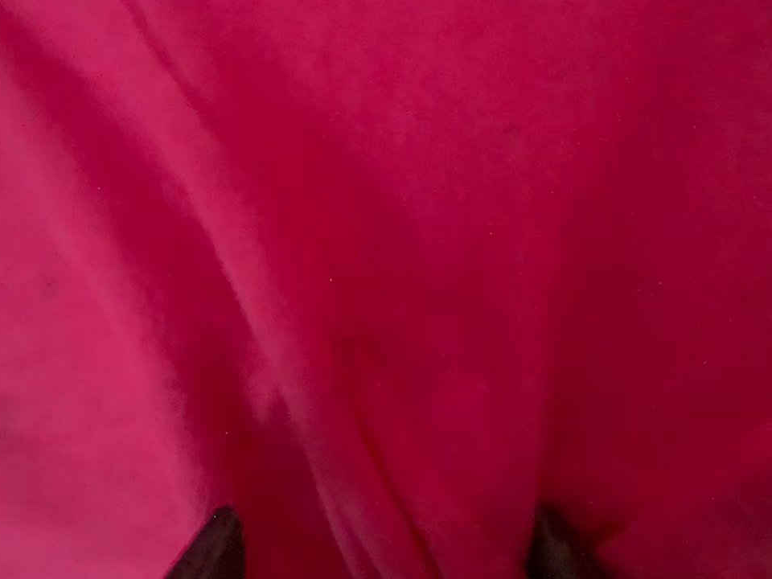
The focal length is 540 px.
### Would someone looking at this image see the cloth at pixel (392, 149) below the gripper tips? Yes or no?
No.

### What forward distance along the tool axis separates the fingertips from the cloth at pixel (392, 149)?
Estimated 31 millimeters.

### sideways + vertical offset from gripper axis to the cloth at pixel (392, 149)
Shift 4 millimeters right and 56 millimeters up.

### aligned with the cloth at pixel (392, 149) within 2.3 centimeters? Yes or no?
No.

